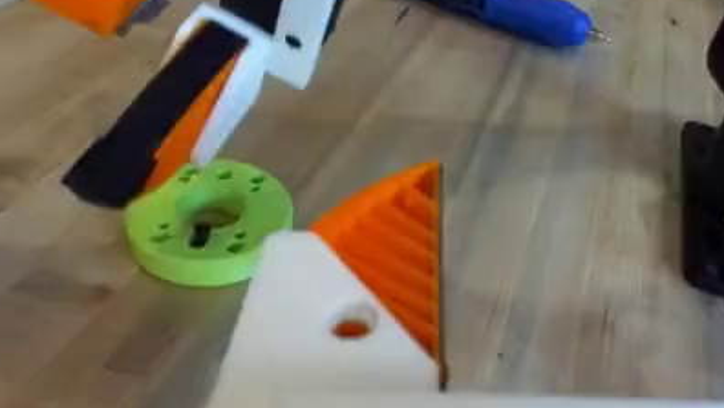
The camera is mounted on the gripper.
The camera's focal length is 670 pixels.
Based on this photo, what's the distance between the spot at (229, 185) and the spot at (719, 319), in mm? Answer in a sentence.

Measured point to point, the spot at (229, 185) and the spot at (719, 319) are 304 millimetres apart.

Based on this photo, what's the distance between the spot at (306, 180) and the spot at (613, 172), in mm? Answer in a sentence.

Measured point to point, the spot at (306, 180) and the spot at (613, 172) are 232 millimetres apart.

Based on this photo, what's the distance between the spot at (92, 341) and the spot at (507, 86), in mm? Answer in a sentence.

Measured point to point, the spot at (92, 341) and the spot at (507, 86) are 385 millimetres apart.

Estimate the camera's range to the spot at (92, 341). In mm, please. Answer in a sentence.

Along the camera's viewing axis, the spot at (92, 341) is 337 millimetres out.

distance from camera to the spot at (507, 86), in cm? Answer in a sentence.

The distance from the camera to the spot at (507, 86) is 57.2 centimetres.

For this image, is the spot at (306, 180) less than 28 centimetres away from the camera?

No.

